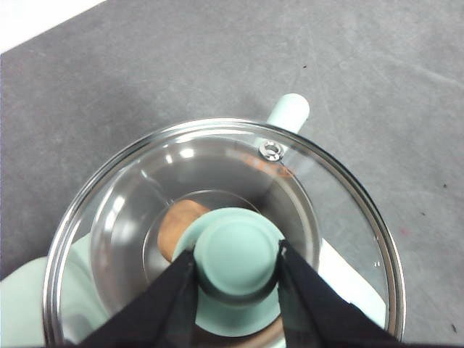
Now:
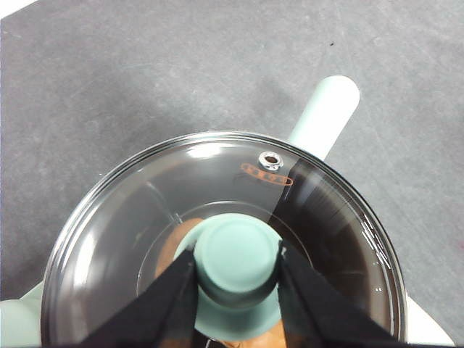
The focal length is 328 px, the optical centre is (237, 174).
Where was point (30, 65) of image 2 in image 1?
[52, 79]
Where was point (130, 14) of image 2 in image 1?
[137, 38]
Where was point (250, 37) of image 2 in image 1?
[237, 59]
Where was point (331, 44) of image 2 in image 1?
[304, 67]
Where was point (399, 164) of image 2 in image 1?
[355, 165]
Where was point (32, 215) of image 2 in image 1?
[55, 201]
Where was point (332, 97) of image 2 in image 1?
[291, 111]
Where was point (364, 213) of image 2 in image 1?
moved
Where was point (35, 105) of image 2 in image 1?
[57, 112]
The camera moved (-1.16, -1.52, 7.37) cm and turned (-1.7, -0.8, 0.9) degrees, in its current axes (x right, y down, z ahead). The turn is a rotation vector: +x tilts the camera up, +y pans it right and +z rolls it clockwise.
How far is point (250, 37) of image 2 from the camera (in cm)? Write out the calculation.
In image 1: (237, 59)
Lens distortion: small
With the camera's turn undone = (237, 59) rotated by (1.7, 0.8, -0.9) degrees = (240, 48)
Disparity in y = 48 - 37 = 11 px
Pixels from centre = 48 - 174 = -126 px
Depth = (focal length * move down - pixels from centre * move ahead) / disparity = (328 * (-1.52) - (-126) * 7.37) / 11 = (-498.56 - (-928.62)) / 11 = 430.06 / 11 = 39.1 cm
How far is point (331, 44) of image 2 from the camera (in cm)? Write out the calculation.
In image 1: (304, 67)
Lens distortion: small
With the camera's turn undone = (304, 67) rotated by (1.7, 0.8, -0.9) degrees = (308, 55)
Disparity in x = 308 - 331 = -23 px
Pixels from centre = 308 - 237 = 71 px
Depth = (focal length * move right - pixels from centre * move ahead) / disparity = (328 * (-1.16) - 71 * 7.37) / (-23) = (-380.48 - 523.27) / (-23) = -903.75 / (-23) = 39.3 cm
